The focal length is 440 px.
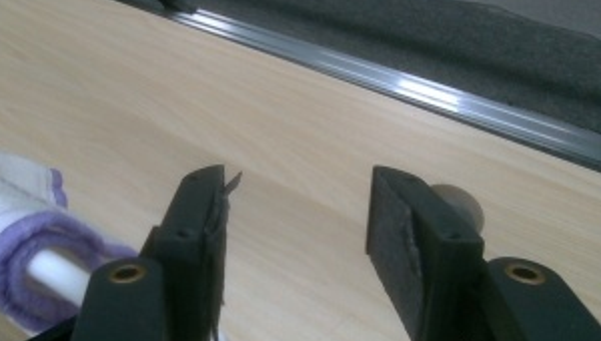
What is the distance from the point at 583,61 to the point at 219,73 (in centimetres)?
124.8

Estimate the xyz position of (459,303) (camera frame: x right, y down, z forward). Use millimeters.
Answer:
(26, 22, 75)

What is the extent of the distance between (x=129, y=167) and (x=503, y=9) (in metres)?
1.40

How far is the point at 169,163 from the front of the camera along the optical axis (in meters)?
0.35

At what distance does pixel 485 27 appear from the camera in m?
1.36

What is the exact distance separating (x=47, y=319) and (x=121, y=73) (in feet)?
1.17

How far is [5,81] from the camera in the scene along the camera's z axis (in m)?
0.40

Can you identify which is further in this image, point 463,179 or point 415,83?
point 415,83

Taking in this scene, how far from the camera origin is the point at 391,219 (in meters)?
0.09

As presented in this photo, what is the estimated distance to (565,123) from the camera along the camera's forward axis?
1.17 m

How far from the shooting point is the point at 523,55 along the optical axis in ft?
4.26

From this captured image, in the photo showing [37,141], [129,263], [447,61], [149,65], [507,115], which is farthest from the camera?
[447,61]

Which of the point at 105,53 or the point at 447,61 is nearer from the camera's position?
the point at 105,53

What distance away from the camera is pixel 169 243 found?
0.228 feet

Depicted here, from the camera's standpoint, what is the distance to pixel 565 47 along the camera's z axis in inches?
51.73

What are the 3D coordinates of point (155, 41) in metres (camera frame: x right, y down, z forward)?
(-0.147, -0.131, 0.428)

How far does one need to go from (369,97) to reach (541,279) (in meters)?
0.33

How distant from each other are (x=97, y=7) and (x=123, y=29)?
55 mm

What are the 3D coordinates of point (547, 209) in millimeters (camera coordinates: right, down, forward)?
(174, 28, 325)

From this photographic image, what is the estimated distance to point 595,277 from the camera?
0.981 ft

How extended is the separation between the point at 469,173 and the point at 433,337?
0.939ft

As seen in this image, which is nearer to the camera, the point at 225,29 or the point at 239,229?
the point at 239,229

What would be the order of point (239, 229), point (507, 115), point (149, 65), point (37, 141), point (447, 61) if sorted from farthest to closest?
point (447, 61), point (507, 115), point (149, 65), point (37, 141), point (239, 229)
